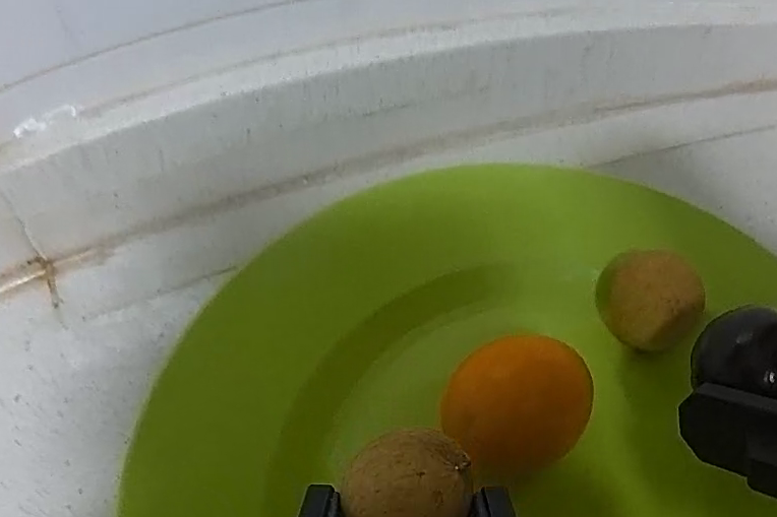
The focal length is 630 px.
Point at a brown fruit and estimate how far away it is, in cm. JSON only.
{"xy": [407, 496], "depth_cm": 10.7}
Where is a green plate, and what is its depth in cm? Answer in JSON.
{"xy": [208, 388], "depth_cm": 14.5}
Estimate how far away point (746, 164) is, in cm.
23.8
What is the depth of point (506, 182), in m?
0.185
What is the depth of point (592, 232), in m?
0.183
